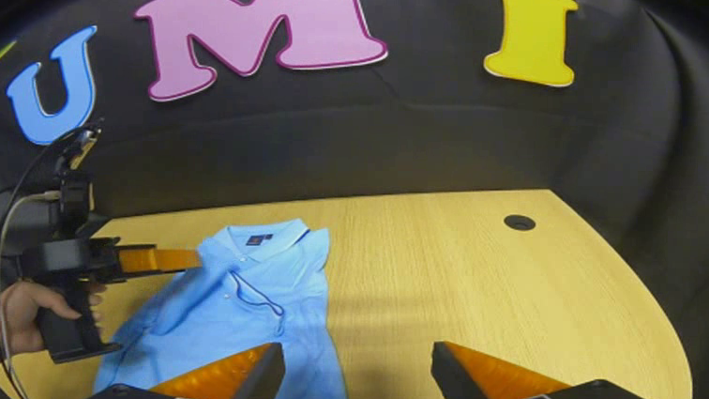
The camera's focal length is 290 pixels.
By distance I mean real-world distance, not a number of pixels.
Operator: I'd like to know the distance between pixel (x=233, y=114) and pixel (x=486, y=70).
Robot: approximately 0.425 m
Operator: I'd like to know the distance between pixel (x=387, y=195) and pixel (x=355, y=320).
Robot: approximately 0.338 m
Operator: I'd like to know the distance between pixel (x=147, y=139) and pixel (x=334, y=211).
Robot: approximately 0.437 m
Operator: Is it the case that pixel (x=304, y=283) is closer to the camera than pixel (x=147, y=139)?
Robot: yes
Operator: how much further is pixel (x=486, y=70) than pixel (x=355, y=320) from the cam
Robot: approximately 0.066 m
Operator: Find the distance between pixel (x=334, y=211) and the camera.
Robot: approximately 0.555 m
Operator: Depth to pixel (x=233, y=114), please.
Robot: approximately 0.436 m
